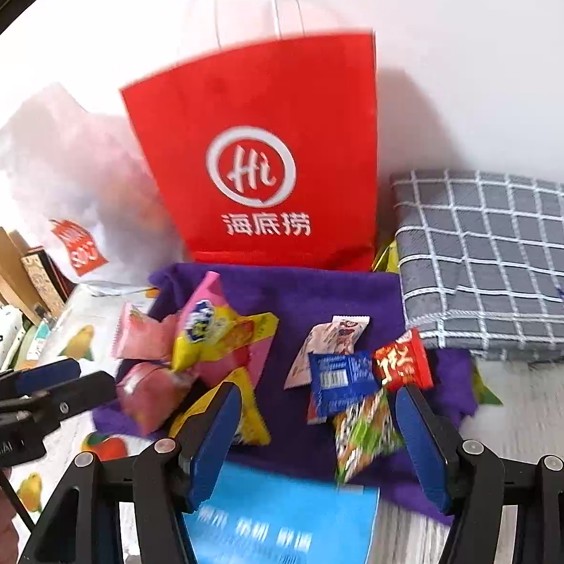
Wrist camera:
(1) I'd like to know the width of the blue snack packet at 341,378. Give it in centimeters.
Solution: Approx. 5.1 centimeters
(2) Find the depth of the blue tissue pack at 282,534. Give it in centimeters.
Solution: Approx. 14.9 centimeters
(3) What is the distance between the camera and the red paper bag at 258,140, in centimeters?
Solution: Approx. 21.5 centimeters
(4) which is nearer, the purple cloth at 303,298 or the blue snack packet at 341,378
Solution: The blue snack packet
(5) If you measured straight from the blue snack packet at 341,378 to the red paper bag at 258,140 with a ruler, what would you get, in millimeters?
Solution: Approx. 208 millimeters
